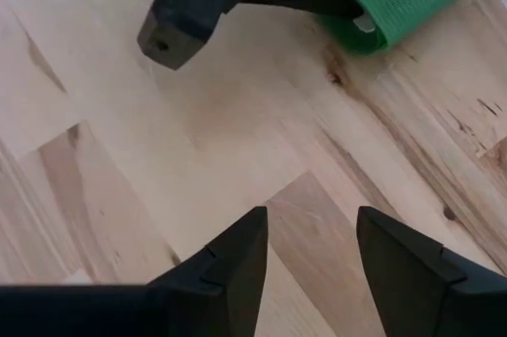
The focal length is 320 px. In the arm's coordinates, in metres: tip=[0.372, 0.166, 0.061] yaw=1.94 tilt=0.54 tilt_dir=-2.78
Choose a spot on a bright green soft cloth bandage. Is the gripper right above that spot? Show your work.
Bright green soft cloth bandage: at (399, 12)
Where the gripper would land: (302, 226)
Error right in the picture ≈ 0.053 m
Error up in the picture ≈ 0.118 m
Picture right, in the arm's axes = (cos(yaw), sin(yaw)) = (cos(1.94), sin(1.94)) = (-0.361, 0.933)
Picture up, in the arm's axes = (-sin(yaw), cos(yaw)) = (-0.933, -0.361)
Move = error right * picture right + error up * picture up = 0.053 * (-0.361, 0.933) + 0.118 * (-0.933, -0.361) = (-0.129, 0.007) m
New position = tip + move = (0.372, 0.166) + (-0.129, 0.007) = (0.243, 0.173) m
Length of the move = sqrt((-0.129)^2 + 0.007^2) = 0.129 m
Lined up (within 0.02 m)? 0.129 >= 0.02, so no
